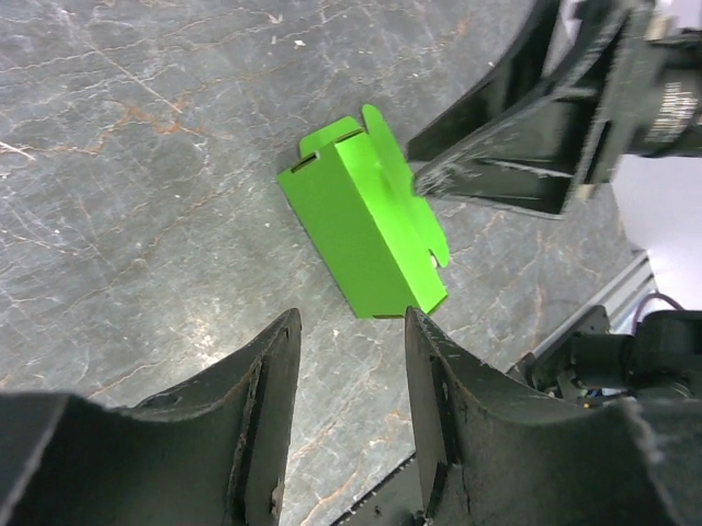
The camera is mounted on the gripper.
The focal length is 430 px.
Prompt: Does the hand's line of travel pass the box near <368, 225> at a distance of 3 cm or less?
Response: no

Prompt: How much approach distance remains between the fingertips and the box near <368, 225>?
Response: about 11.3 cm

